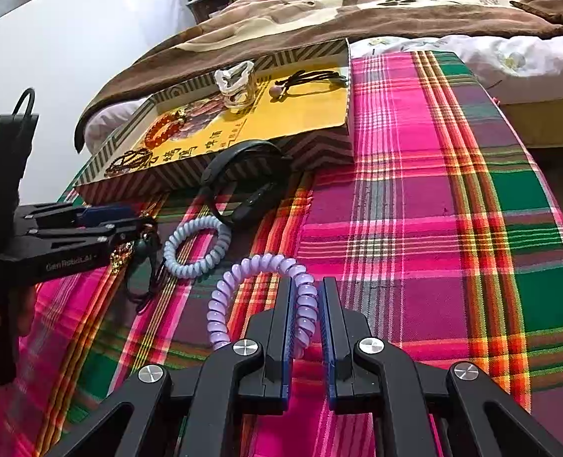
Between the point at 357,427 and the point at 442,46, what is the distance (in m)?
0.60

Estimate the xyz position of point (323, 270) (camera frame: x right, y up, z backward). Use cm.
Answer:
(2.4, -2.4, -17.2)

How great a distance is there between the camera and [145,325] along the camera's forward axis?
187mm

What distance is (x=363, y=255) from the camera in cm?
17.0

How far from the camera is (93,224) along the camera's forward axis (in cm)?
23.5

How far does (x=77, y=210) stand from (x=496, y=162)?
0.35 m

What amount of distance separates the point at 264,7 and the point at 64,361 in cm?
135.9

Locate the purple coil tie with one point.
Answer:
[256, 289]

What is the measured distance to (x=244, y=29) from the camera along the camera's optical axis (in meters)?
0.85

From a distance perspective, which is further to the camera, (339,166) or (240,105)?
(240,105)

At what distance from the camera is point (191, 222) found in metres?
0.23

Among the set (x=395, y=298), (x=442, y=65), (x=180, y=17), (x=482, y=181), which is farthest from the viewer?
(x=180, y=17)

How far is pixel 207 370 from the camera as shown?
0.229ft

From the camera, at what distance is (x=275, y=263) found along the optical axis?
0.455 feet

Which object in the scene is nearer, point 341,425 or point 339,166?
point 341,425

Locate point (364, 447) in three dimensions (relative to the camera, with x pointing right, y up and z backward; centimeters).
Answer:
(3.3, -9.5, -10.3)

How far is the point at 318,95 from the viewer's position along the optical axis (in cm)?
31.0

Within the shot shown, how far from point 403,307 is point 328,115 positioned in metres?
0.20
